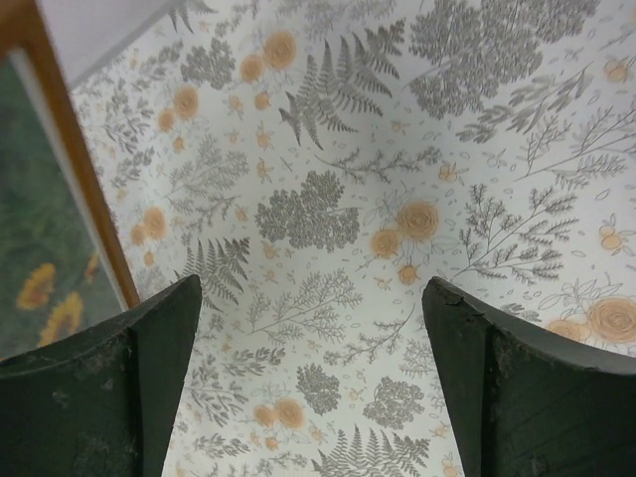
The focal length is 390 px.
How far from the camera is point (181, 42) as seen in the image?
48.5 cm

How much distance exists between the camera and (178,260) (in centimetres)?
53.6

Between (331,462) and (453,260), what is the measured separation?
0.942 ft

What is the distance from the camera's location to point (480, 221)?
1.165 feet

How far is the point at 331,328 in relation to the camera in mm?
440

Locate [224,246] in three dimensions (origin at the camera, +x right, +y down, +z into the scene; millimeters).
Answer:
(-117, 9, 496)

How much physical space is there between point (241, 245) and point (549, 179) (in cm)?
33.4

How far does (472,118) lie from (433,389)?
266mm

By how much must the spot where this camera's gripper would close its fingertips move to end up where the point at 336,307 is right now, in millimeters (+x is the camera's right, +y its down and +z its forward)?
(25, 58, 285)

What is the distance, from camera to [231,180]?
47.7 cm

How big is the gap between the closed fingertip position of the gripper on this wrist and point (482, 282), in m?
0.265

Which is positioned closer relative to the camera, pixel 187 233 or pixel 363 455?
pixel 363 455

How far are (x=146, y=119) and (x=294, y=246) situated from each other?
0.281 m

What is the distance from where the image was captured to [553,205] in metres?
0.328

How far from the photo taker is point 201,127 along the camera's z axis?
48.8 centimetres

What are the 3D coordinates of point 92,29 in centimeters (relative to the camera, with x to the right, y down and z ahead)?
(-29.0, -27.4, 50.0)

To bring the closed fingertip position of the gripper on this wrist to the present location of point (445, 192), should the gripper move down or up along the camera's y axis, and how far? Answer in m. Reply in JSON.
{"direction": "up", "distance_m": 0.062}

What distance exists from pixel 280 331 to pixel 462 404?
376 mm

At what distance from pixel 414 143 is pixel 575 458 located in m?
0.335

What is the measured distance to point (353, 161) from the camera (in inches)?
15.86

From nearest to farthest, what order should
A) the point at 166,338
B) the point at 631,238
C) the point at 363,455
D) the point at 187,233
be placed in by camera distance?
the point at 166,338
the point at 631,238
the point at 363,455
the point at 187,233

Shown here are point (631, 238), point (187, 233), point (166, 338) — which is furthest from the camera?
point (187, 233)

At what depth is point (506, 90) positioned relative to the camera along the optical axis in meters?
0.332

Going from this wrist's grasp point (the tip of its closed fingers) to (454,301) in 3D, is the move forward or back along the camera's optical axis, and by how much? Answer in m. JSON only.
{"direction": "back", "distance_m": 0.032}

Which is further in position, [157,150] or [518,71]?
[157,150]

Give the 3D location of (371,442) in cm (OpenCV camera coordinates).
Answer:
(6.2, 22.9, 43.6)
